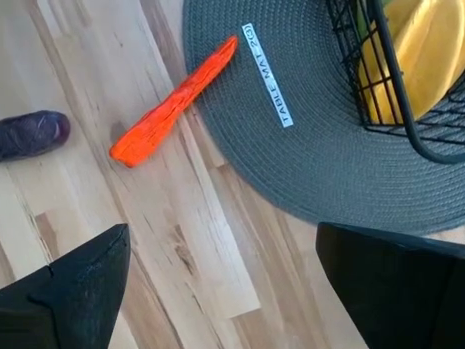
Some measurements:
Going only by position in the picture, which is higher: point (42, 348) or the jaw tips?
The jaw tips are higher in the picture.
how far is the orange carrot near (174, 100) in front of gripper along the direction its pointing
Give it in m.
The forward offset of the orange carrot near (174, 100) from the gripper's fingertips along the approach axis is 0.189 metres.
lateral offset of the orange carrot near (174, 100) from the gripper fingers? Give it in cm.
Laterally, the orange carrot near (174, 100) lies away from the gripper tips by 2.9 centimetres to the left.
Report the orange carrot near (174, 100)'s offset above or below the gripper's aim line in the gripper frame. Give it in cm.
For the arm to point straight at the orange carrot near (174, 100), its up/down shift in the gripper frame is 2.2 centimetres up.
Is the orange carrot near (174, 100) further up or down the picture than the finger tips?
The orange carrot near (174, 100) is further up in the picture.
